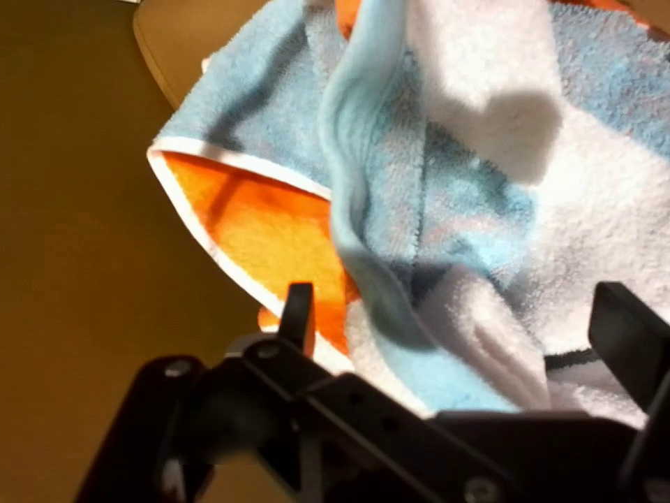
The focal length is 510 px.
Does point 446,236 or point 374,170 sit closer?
point 374,170

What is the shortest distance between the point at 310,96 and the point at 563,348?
0.173 m

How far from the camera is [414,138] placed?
168 mm

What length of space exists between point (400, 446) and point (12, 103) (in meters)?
0.259

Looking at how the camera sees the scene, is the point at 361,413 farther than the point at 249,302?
No

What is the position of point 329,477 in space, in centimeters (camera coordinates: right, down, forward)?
(-0.1, 4.5, 10.2)

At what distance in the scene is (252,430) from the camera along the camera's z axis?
11.7 cm

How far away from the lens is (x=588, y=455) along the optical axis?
8.5cm

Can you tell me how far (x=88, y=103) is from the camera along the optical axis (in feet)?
0.983

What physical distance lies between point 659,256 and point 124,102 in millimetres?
309

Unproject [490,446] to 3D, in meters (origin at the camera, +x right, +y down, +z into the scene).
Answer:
(0.027, 0.034, 0.087)

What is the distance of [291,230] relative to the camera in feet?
0.832

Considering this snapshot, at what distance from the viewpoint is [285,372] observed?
0.109 meters

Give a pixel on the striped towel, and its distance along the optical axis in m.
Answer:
[503,223], 0.222 m

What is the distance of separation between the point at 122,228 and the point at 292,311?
18.0 cm

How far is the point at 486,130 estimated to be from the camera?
0.209 m

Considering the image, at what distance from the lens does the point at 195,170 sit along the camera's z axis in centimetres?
28.0

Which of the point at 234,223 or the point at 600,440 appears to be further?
the point at 234,223
